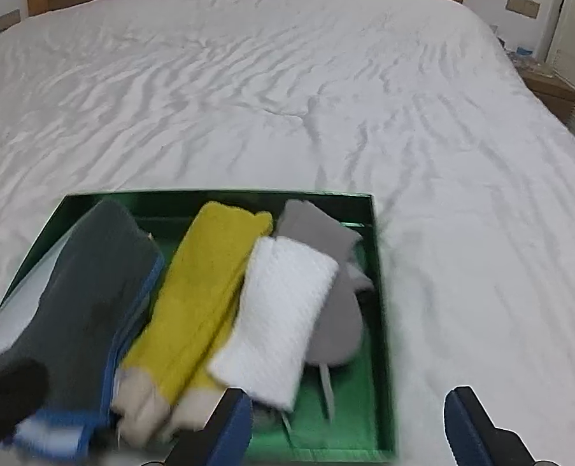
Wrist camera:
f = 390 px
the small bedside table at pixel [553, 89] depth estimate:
1.13 m
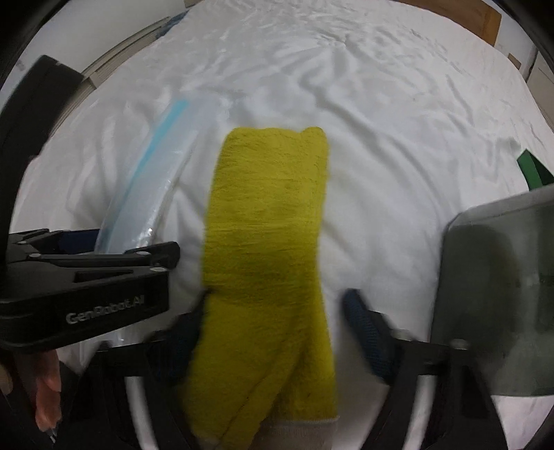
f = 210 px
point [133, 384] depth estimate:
0.05 m
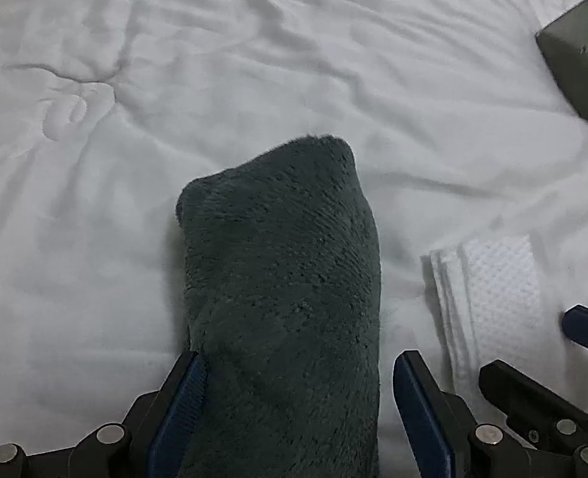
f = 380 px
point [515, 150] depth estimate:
0.18 m
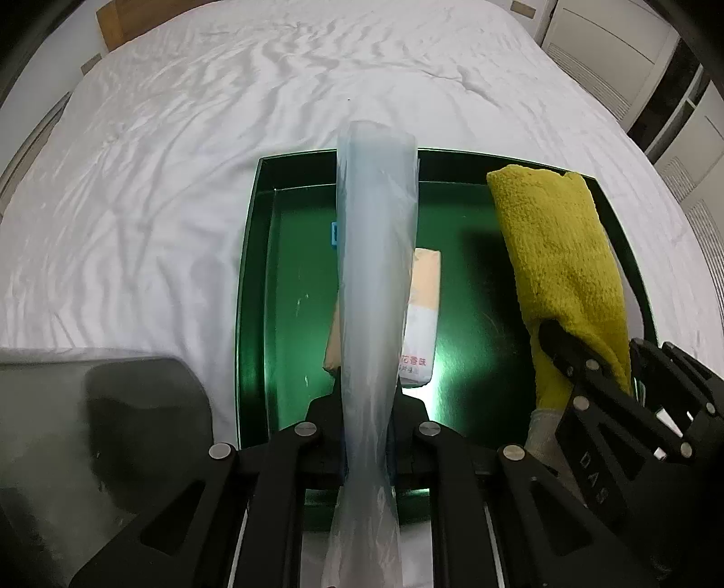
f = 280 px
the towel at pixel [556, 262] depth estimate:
0.12 m
